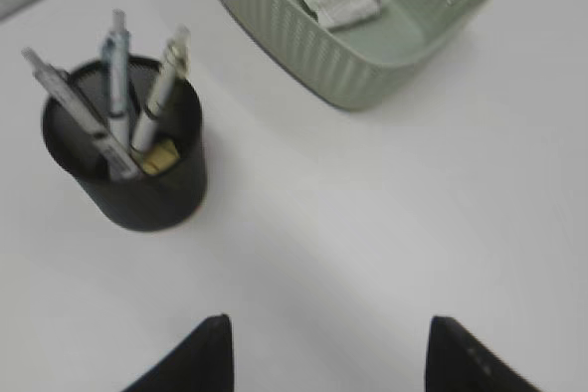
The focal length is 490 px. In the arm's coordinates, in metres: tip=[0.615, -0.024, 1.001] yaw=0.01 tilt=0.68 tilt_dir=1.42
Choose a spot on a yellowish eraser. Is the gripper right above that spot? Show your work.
Yellowish eraser: pixel (159, 156)
Spot straight below the gripper: (277, 366)
Error right in the image ≈ -0.085 m
Error up in the image ≈ 0.131 m
Image right, in the arm's axes = (cos(yaw), sin(yaw)) = (cos(0.01), sin(0.01)) = (1.000, 0.010)
Image up, in the arm's axes = (-sin(yaw), cos(yaw)) = (-0.010, 1.000)
Move = error right * image right + error up * image up = -0.085 * (1.000, 0.010) + 0.131 * (-0.010, 1.000) = (-0.086, 0.130) m
Target = tip + move = (0.615, -0.024) + (-0.086, 0.130) = (0.529, 0.106) m
Length of the move = sqrt((-0.086)^2 + 0.130^2) = 0.156 m
Lined up (within 0.02 m)? 0.156 >= 0.02, so no
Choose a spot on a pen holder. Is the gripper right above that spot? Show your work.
Pen holder: pixel (129, 168)
Spot straight below the gripper: (277, 366)
Error right in the image ≈ -0.097 m
Error up in the image ≈ 0.113 m
Image right, in the arm's axes = (cos(yaw), sin(yaw)) = (cos(0.01), sin(0.01)) = (1.000, 0.010)
Image up, in the arm's axes = (-sin(yaw), cos(yaw)) = (-0.010, 1.000)
Move = error right * image right + error up * image up = -0.097 * (1.000, 0.010) + 0.113 * (-0.010, 1.000) = (-0.098, 0.112) m
Target = tip + move = (0.615, -0.024) + (-0.098, 0.112) = (0.517, 0.088) m
Length of the move = sqrt((-0.098)^2 + 0.112^2) = 0.149 m
Lined up (within 0.02 m)? 0.149 >= 0.02, so no
